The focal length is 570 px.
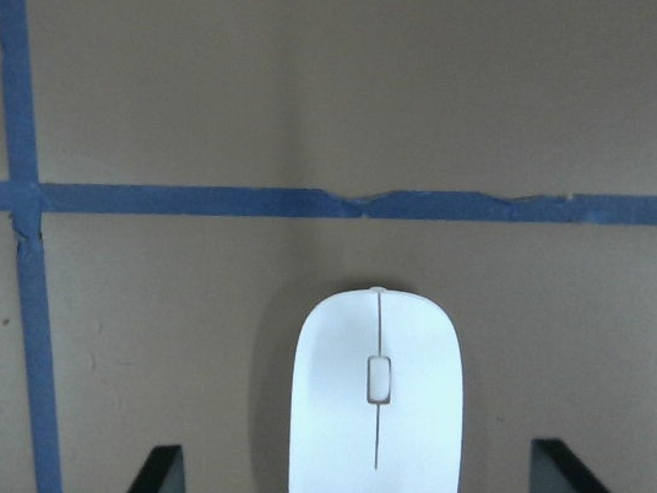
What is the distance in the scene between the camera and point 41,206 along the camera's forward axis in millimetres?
194

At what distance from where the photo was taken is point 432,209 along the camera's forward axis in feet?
0.64

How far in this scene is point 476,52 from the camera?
0.19 metres

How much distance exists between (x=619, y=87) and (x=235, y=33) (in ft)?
0.42

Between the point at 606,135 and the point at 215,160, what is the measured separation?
0.13 m

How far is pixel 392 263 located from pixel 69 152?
0.384 ft

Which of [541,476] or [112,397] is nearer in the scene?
[541,476]

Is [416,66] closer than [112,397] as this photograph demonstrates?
Yes

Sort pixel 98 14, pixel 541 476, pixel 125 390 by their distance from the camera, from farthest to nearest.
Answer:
pixel 125 390 > pixel 98 14 > pixel 541 476

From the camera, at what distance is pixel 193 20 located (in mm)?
182

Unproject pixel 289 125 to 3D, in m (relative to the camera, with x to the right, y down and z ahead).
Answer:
(-0.013, -0.040, 0.189)

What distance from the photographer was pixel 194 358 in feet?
0.68

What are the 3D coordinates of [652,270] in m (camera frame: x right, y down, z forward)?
(0.114, 0.008, 0.202)

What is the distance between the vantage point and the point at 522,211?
0.20 m

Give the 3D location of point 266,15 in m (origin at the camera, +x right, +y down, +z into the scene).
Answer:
(-0.020, -0.074, 0.182)

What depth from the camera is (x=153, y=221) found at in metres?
0.20

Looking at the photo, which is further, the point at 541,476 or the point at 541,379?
the point at 541,379

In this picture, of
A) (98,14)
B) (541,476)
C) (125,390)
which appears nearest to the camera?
(541,476)

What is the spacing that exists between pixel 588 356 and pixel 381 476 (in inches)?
3.43

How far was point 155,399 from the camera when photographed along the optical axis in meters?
0.21

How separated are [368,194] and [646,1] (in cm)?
10.8

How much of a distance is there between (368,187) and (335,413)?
7.7 centimetres

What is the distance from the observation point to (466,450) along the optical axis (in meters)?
0.22
